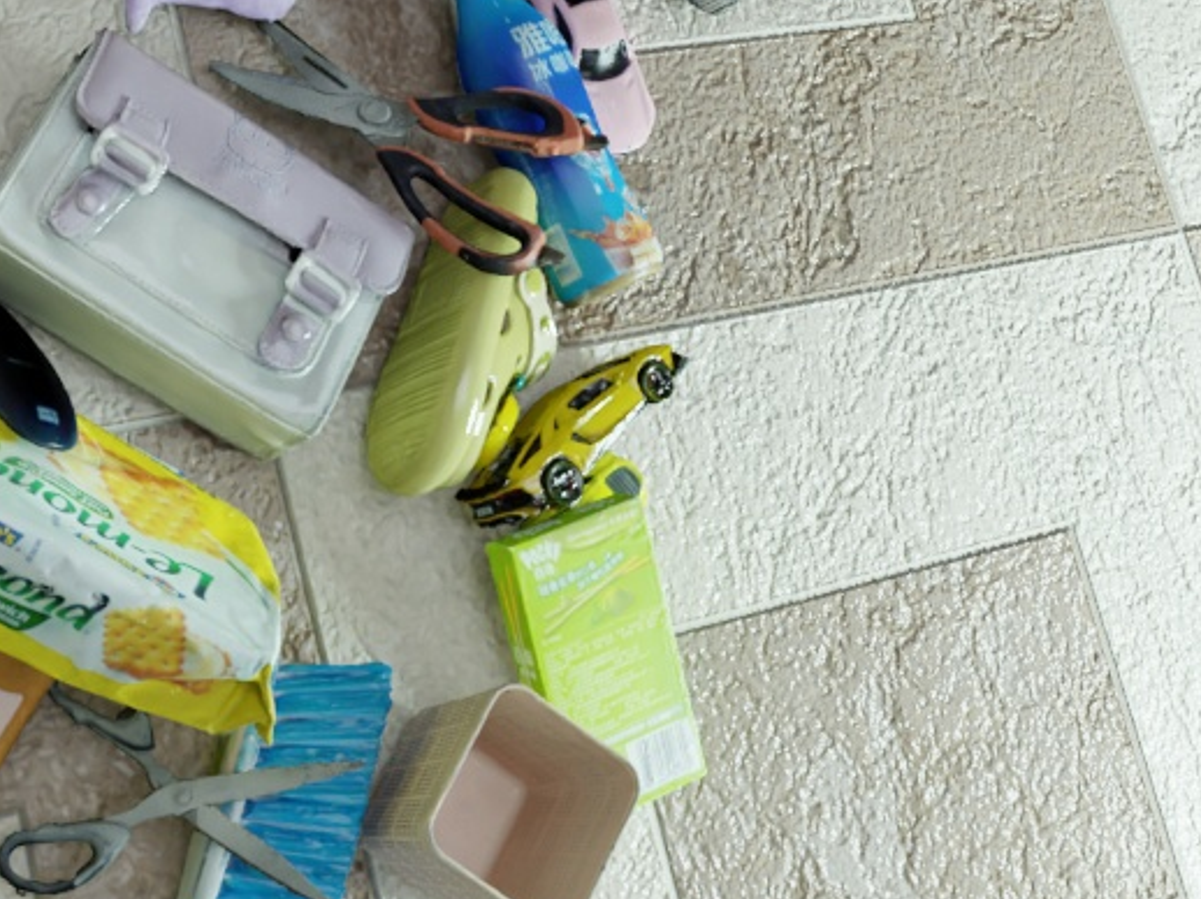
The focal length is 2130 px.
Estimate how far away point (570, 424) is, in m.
1.12
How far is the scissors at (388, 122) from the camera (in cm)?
113.3
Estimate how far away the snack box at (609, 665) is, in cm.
111.2
